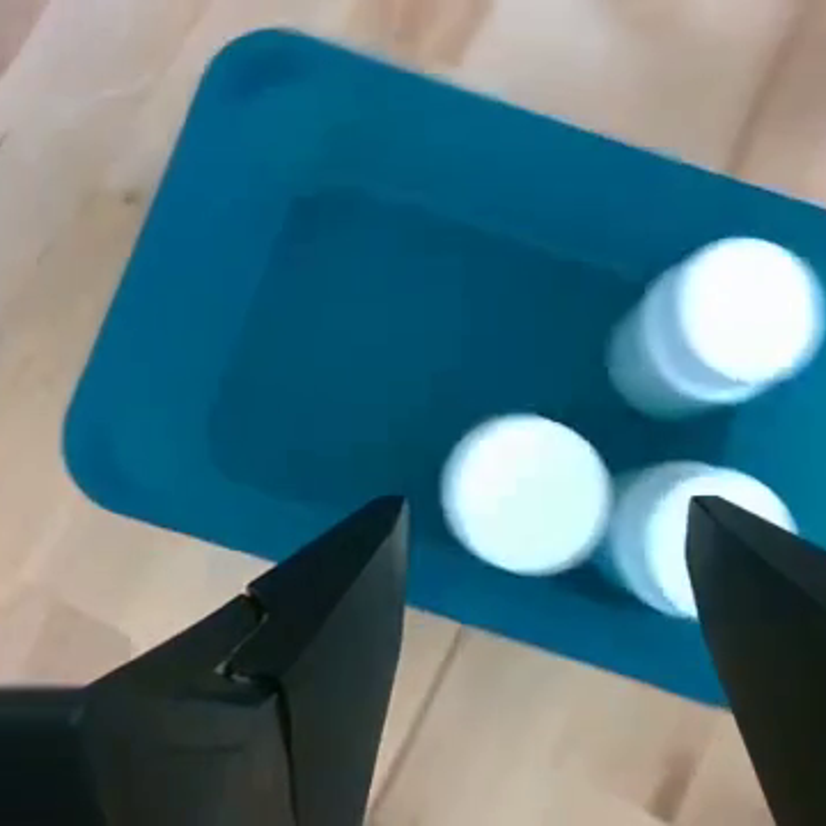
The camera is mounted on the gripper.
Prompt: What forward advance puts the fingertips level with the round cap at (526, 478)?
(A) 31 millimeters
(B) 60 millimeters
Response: B

